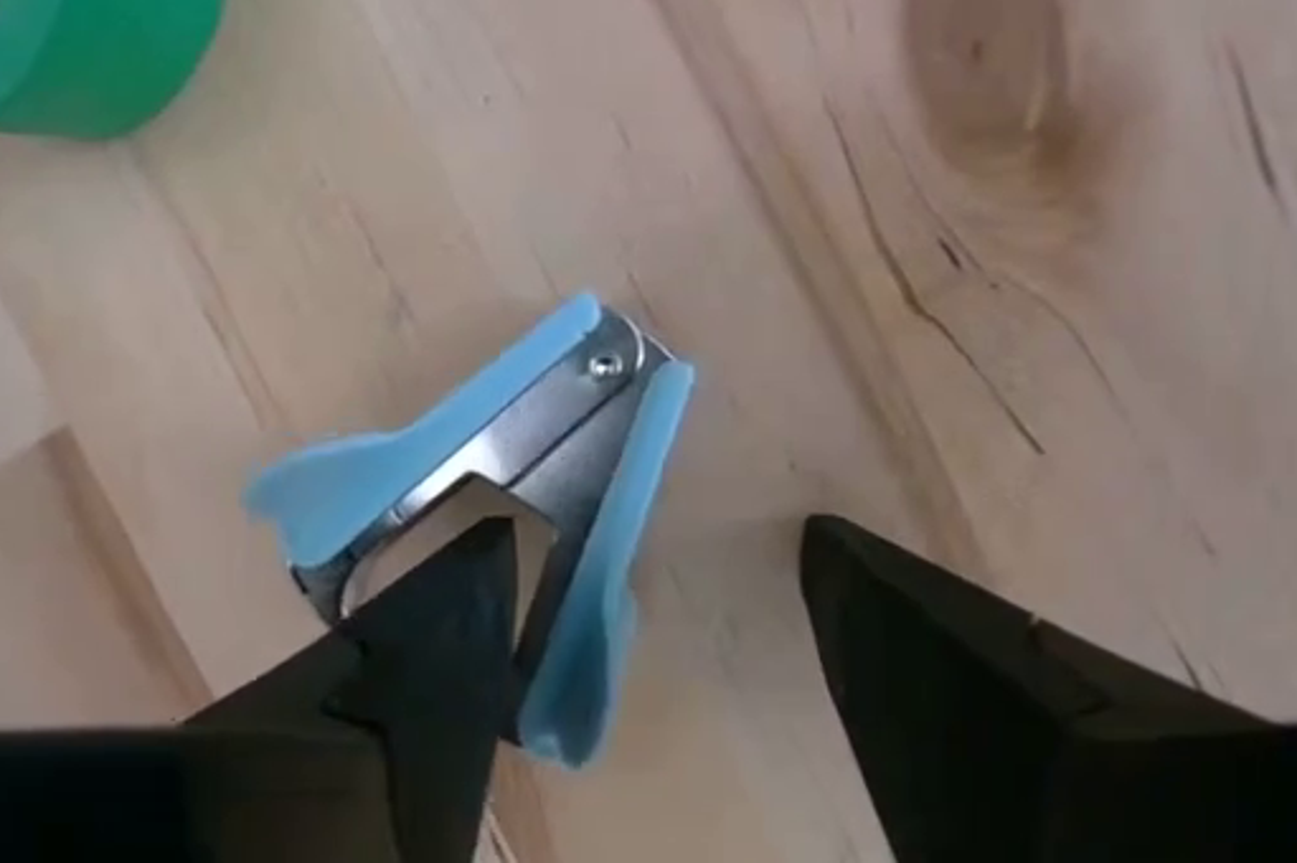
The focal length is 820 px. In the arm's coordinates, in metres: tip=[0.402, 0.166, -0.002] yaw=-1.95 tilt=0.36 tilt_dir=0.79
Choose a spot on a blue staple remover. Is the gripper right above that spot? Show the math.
Blue staple remover: at (557, 427)
Going straight down, the gripper lands at: (681, 537)
Offset right in the picture ~ -0.013 m
Offset up in the picture ~ 0.017 m
Picture right, in the arm's axes = (cos(yaw), sin(yaw)) = (cos(-1.95), sin(-1.95)) = (-0.370, -0.929)
Picture up, in the arm's axes = (-sin(yaw), cos(yaw)) = (0.929, -0.370)
Move = offset right * picture right + offset up * picture up = -0.013 * (-0.370, -0.929) + 0.017 * (0.929, -0.370) = (0.021, 0.006) m
New position = tip + move = (0.402, 0.166) + (0.021, 0.006) = (0.423, 0.172) m
Distance to move = sqrt(0.021**2 + 0.006**2) = 0.022 m
Lined up (within 0.02 m)? 0.022 >= 0.02, so no
